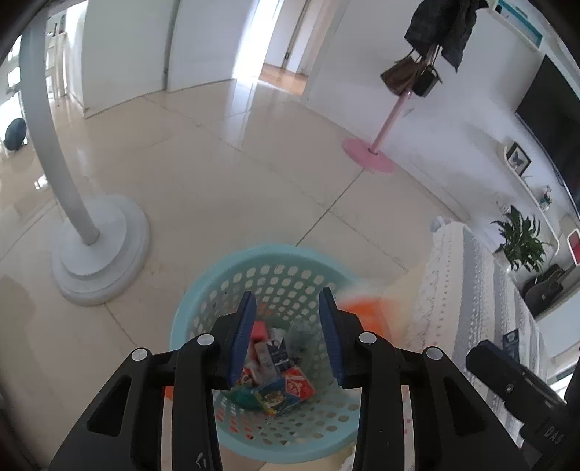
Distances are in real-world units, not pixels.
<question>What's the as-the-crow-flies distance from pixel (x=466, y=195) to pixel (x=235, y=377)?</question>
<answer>around 69.7 in</answer>
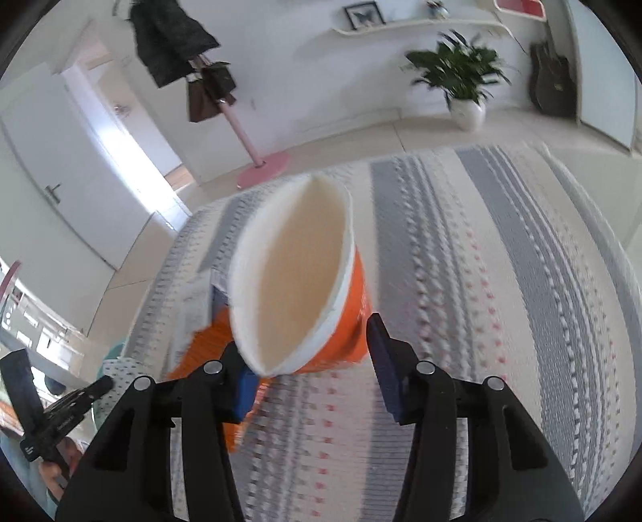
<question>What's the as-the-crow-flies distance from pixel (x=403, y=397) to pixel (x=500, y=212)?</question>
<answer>around 8.7 in</answer>
